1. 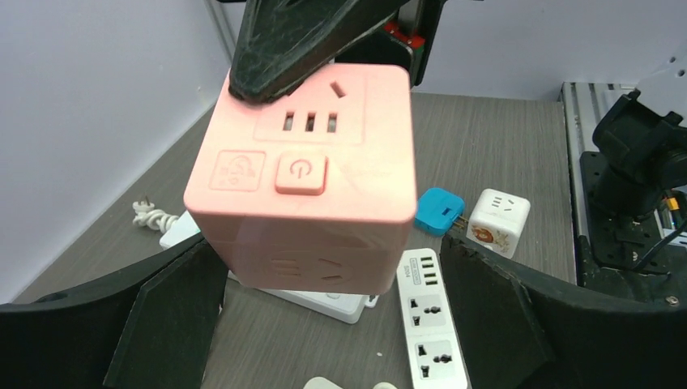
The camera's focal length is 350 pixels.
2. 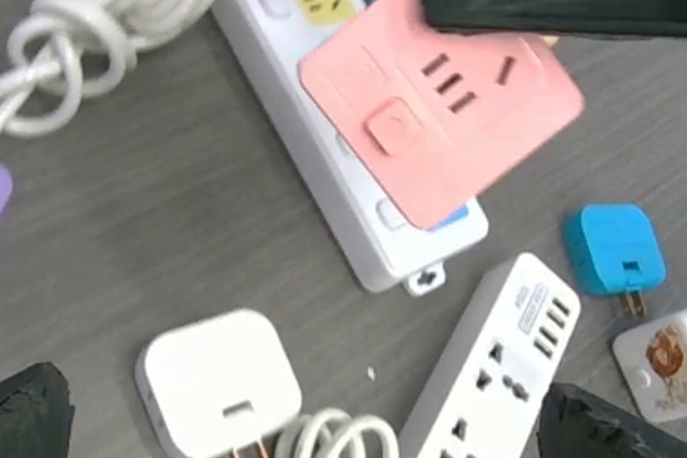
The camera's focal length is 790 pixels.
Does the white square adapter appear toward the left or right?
Left.
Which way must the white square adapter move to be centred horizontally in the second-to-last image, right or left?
Left.
